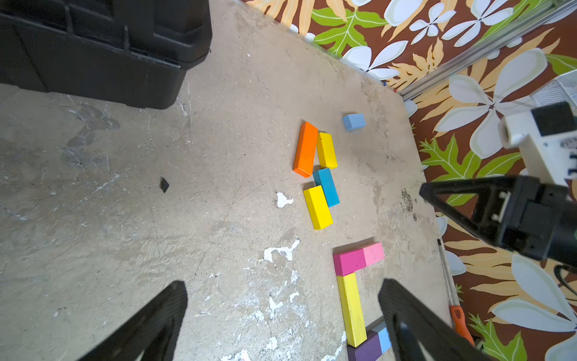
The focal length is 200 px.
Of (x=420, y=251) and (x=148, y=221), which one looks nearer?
(x=148, y=221)

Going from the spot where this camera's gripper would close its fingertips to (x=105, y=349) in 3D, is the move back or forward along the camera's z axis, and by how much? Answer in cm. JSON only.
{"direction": "back", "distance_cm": 3.6}

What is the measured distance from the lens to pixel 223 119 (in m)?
0.274

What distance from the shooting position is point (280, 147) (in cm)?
31.8

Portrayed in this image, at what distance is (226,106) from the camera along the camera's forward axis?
0.923 ft

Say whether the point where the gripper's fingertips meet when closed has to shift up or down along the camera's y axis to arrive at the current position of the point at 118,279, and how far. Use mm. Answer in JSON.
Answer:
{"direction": "down", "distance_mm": 33}

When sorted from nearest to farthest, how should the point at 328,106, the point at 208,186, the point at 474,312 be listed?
the point at 208,186, the point at 328,106, the point at 474,312

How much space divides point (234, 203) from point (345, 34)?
18.68 inches

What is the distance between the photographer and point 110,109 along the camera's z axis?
0.203 m

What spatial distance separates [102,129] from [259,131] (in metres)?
0.177

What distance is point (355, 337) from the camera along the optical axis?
11.46 inches

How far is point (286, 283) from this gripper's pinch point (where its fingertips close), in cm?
18.7

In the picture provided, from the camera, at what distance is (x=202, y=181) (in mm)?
237

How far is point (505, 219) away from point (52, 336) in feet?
1.243

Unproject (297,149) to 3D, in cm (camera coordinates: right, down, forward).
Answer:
(1.8, -4.2, 33.1)

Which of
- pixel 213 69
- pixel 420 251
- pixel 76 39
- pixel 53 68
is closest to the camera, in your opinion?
pixel 76 39

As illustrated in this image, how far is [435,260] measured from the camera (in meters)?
0.525

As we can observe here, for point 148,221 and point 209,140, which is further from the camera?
point 209,140

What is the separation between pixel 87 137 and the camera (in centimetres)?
18.7

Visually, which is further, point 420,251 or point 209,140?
point 420,251

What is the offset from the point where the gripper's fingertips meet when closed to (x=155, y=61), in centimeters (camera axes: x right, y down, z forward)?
(-9.2, -12.7, 4.7)

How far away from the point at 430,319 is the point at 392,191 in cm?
46.0

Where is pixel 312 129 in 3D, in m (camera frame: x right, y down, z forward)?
(0.045, -0.079, 0.353)

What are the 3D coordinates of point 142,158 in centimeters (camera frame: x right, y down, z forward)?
(-14.8, -1.8, 20.8)

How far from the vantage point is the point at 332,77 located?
0.462 meters

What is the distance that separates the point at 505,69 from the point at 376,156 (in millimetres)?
448

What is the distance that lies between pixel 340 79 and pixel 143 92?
417 millimetres
